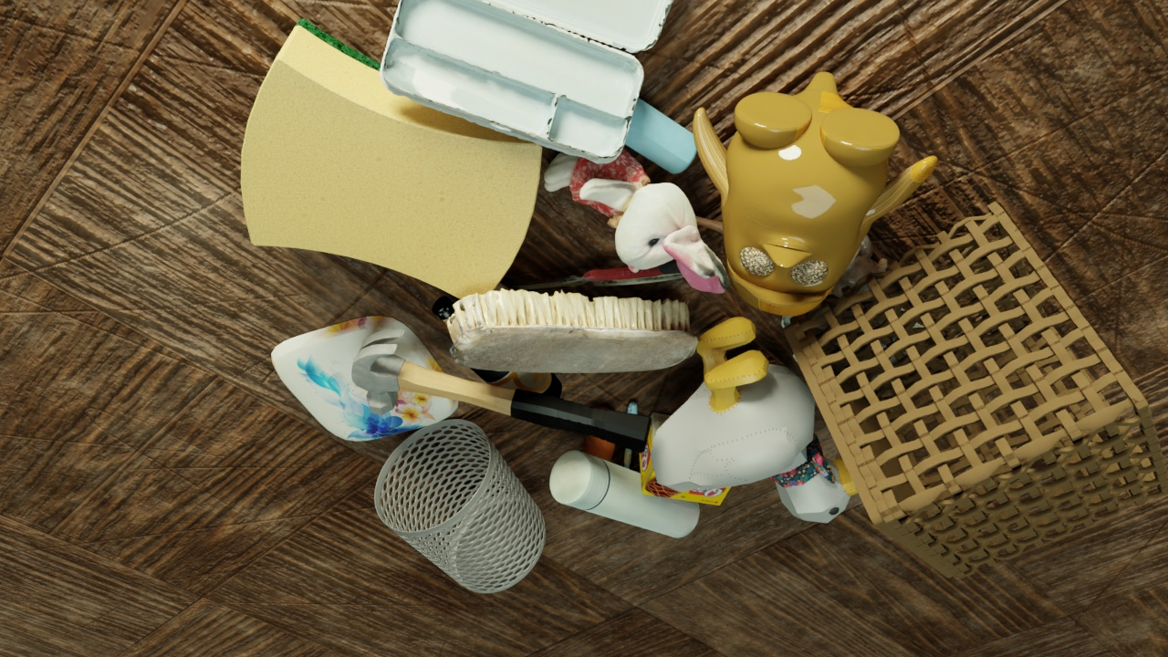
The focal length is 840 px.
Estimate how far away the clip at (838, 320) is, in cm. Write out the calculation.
Opposite edges: (798, 364), (921, 314)
True span across the view ~ 14.5 cm
Apparent span = sqrt((921 - 798)**2 + (364 - 314)**2) = 133 px
Depth = focal length * true span / apparent span = 840 * 14.5 / 133 = 91.6 cm
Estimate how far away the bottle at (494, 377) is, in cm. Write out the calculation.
Opposite edges: (433, 302), (558, 397)
True span across the view ~ 17.4 cm
Apparent span = sqrt((558 - 433)**2 + (397 - 302)**2) = 157 px
Depth = focal length * true span / apparent span = 840 * 17.4 / 157 = 93.1 cm
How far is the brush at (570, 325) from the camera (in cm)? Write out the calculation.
Opposite edges: (447, 328), (696, 339)
True span across the view ~ 25.4 cm
Apparent span = sqrt((696 - 447)**2 + (339 - 328)**2) = 249 px
Depth = focal length * true span / apparent span = 840 * 25.4 / 249 = 85.7 cm
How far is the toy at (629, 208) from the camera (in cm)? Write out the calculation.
Opposite edges: (572, 156), (717, 293)
True span across the view ~ 17.8 cm
Apparent span = sqrt((717 - 572)**2 + (293 - 156)**2) = 199 px
Depth = focal length * true span / apparent span = 840 * 17.8 / 199 = 75.1 cm
